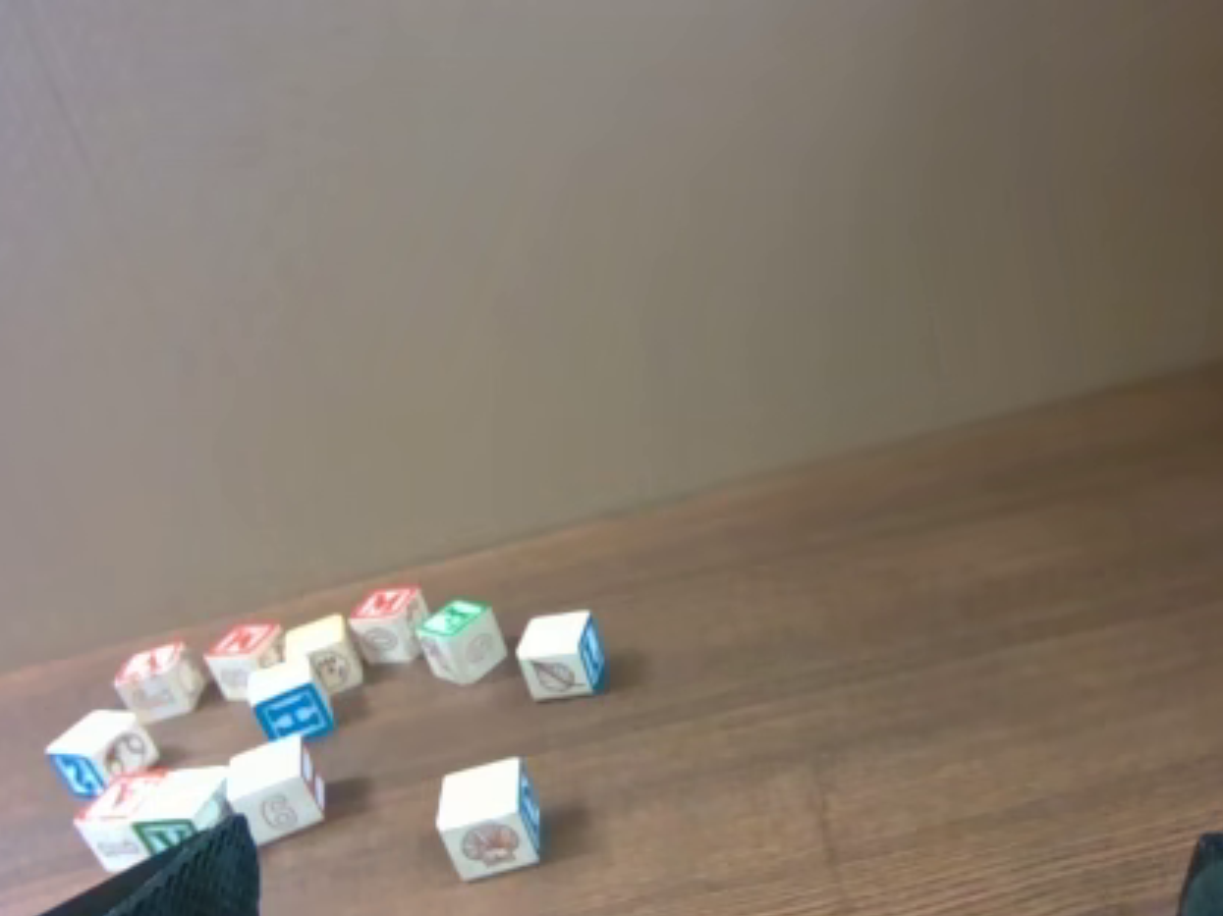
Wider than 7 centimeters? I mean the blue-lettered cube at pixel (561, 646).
No.

